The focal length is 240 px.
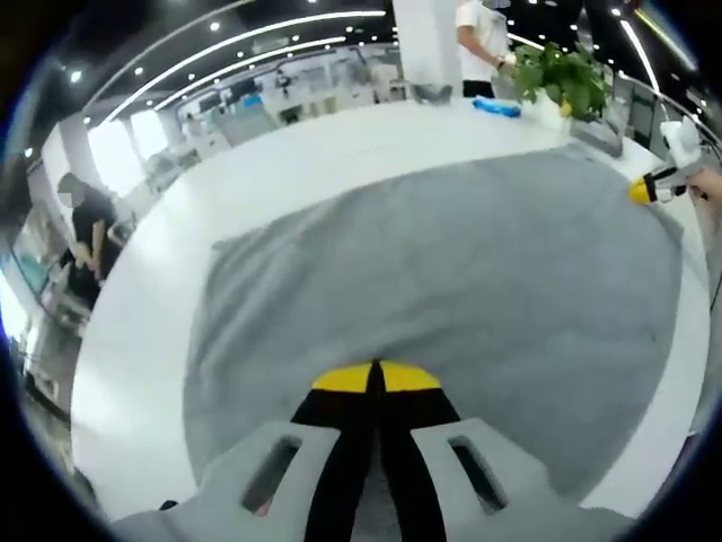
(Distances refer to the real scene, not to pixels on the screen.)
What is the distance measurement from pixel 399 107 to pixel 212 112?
5.225 meters

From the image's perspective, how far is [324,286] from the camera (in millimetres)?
175

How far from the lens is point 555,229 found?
7.18 inches

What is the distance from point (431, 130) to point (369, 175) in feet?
0.892

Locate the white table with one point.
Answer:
[147,306]

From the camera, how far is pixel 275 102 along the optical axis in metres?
2.253

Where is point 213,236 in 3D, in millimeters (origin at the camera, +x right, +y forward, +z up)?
(-219, 282, 37)

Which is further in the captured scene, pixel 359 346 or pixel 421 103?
pixel 421 103

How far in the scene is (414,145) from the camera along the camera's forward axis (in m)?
0.402

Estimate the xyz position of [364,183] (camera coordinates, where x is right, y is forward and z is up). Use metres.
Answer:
(-0.007, 0.303, 0.104)

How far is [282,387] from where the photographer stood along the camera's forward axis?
12.1cm

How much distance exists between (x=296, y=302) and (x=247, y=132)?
145.5 centimetres

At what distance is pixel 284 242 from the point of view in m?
0.225

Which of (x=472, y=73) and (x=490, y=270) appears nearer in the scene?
(x=490, y=270)

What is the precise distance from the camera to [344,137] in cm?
52.3

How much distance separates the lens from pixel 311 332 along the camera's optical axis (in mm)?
148

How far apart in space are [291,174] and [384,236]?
0.273m

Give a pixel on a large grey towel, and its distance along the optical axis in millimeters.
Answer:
(451, 283), 160 millimeters

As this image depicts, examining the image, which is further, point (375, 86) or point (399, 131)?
point (375, 86)
